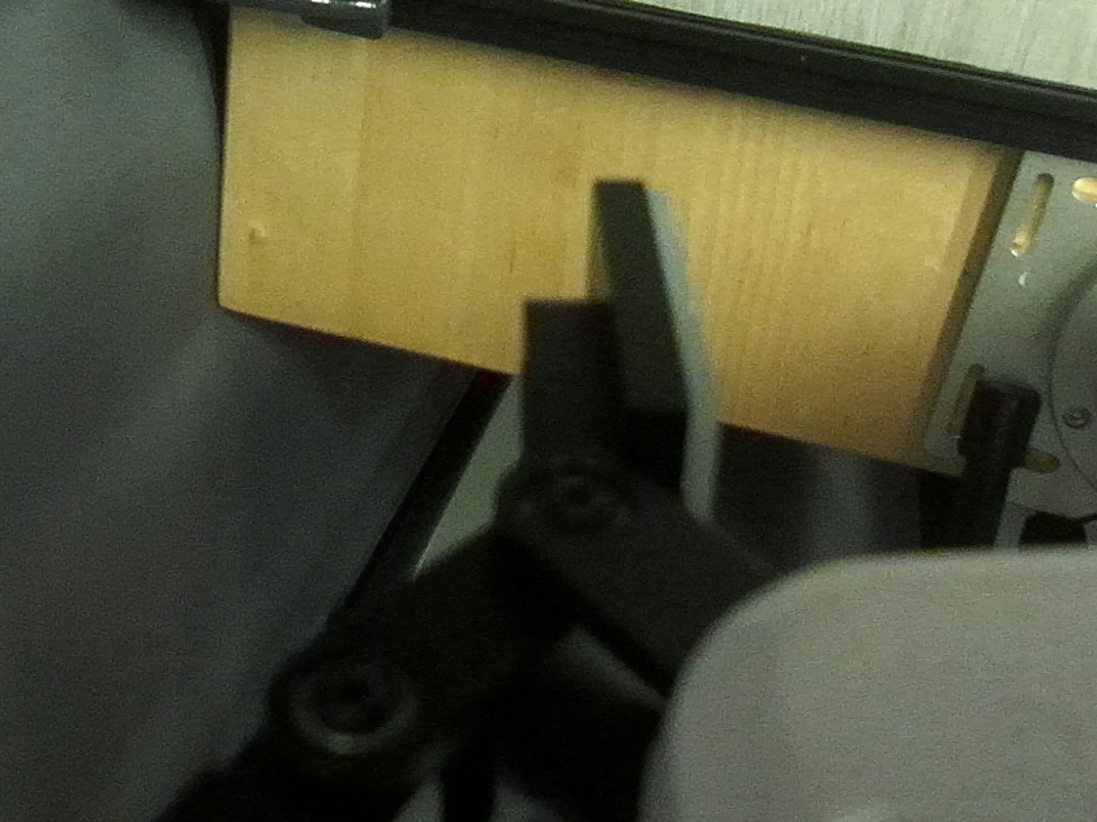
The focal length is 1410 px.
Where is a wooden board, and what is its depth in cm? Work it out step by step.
Location: (420, 148)
Edges: (225, 153), (960, 307)
Span in pixels = √((960 - 225)² + (307 - 153)²) = 751 px
Actual span ≈ 29.0 cm
Distance = focal length · actual span / span in pixels = 1410 · 29.0 / 751 = 54.4 cm
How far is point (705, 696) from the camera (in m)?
0.076
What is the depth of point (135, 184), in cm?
52.5
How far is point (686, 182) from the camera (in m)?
0.521
